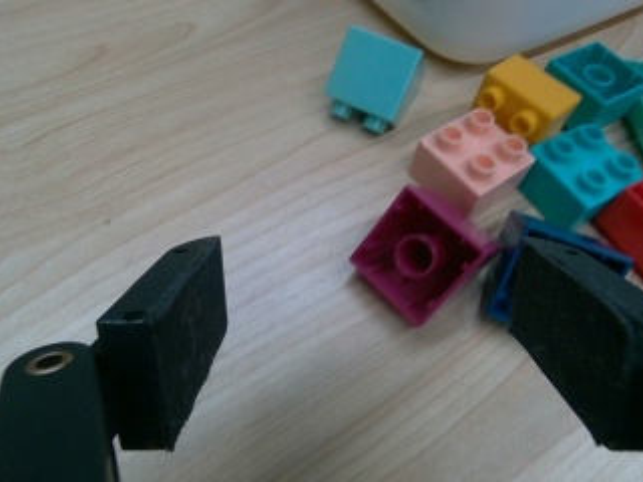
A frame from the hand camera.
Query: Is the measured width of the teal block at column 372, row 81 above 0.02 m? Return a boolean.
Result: True
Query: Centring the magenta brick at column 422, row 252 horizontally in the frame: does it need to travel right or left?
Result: left
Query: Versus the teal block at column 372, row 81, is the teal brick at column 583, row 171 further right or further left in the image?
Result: right
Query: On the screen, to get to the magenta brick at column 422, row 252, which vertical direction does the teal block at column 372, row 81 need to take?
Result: down
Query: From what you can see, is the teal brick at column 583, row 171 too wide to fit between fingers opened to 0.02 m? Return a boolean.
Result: True
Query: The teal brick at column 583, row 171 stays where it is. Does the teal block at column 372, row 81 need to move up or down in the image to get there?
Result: down
